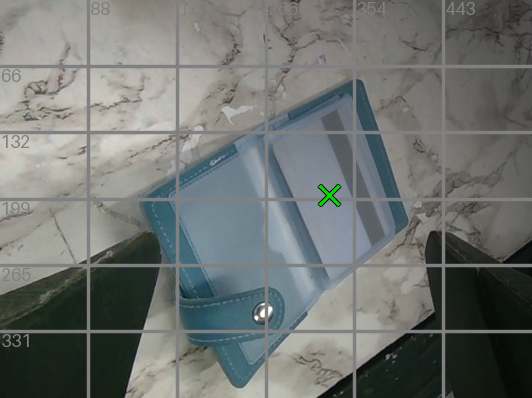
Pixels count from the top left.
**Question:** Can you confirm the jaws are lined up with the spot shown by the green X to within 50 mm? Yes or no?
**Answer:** no

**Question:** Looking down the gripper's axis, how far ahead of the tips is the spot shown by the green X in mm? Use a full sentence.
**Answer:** The approach depth from the fingertips to the spot shown by the green X is about 80 mm.

